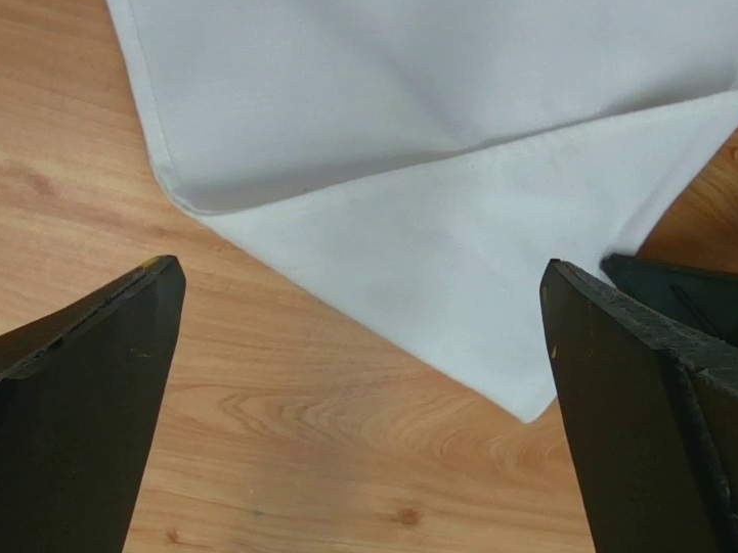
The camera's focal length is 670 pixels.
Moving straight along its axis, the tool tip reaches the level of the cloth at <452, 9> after 19.8 cm.
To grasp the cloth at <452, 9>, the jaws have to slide right.
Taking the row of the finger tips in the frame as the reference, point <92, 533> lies below it.
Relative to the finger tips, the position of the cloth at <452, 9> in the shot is higher.
